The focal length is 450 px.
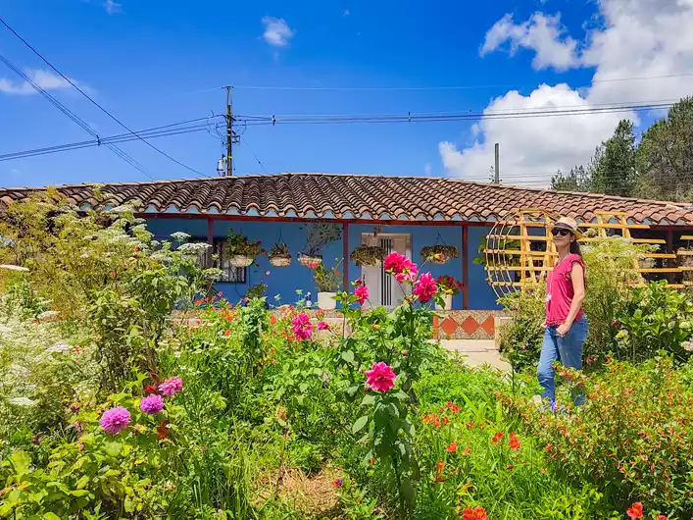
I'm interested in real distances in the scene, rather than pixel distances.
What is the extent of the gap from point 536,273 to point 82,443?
9538mm

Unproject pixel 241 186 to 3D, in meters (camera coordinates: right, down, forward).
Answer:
(-2.83, -1.97, 12.04)

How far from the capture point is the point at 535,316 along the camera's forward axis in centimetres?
597

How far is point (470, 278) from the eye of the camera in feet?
35.7

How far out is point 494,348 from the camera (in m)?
7.47

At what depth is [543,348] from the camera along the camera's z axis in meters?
3.82

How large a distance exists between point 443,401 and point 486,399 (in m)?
0.36

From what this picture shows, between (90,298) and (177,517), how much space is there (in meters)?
1.70

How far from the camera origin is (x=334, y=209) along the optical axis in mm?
9375

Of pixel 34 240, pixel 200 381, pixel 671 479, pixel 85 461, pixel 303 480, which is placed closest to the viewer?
pixel 85 461

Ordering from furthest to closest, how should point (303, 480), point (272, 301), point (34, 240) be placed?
1. point (272, 301)
2. point (34, 240)
3. point (303, 480)

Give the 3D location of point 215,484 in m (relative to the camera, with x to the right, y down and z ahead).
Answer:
(-0.70, 1.19, 2.37)

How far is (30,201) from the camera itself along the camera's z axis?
4.96 m

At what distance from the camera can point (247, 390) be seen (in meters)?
3.30

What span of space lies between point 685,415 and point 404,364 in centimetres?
146

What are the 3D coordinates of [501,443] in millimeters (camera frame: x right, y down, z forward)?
(904, 1073, 2612)

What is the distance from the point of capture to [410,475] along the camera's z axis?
213cm

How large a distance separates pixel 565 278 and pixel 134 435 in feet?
10.9

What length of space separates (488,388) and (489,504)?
1.71 metres

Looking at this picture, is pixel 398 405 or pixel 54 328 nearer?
pixel 398 405

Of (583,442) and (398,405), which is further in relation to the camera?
(583,442)

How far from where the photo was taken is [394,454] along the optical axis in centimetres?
199

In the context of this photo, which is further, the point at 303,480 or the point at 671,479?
the point at 303,480
